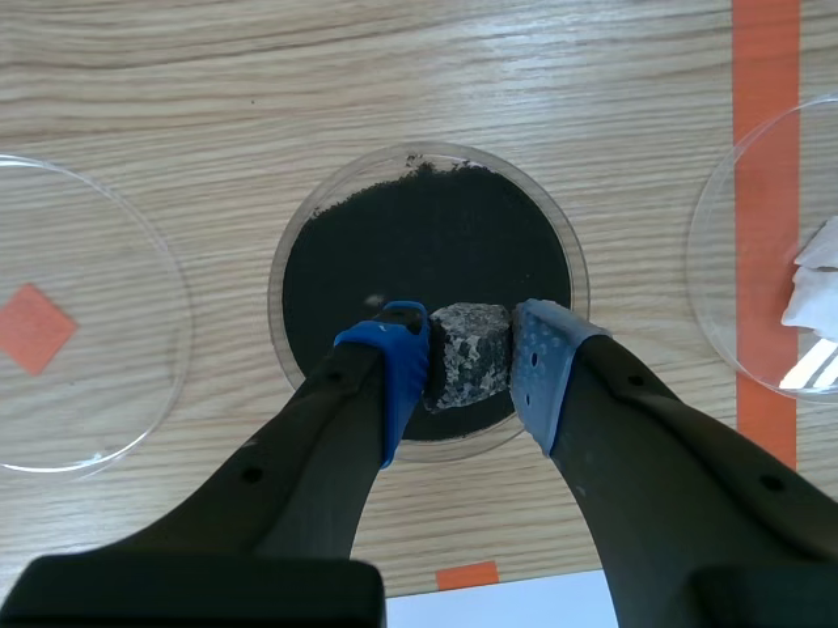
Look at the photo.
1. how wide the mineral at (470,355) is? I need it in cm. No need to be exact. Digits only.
2
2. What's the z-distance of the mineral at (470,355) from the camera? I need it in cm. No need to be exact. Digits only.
14
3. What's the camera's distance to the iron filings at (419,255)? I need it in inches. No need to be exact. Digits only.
6
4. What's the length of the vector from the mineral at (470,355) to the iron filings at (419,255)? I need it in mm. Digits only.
38
